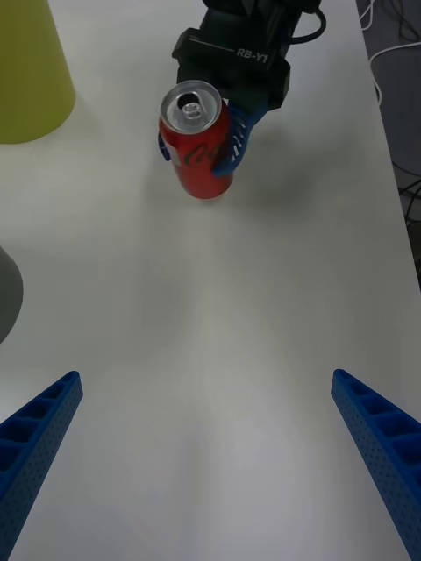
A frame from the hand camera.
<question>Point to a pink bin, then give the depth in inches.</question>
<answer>There isn't a pink bin in this view.</answer>
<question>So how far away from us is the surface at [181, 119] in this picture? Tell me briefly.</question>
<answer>Around 11.1 in.</answer>
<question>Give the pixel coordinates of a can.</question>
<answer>[197, 140]</answer>
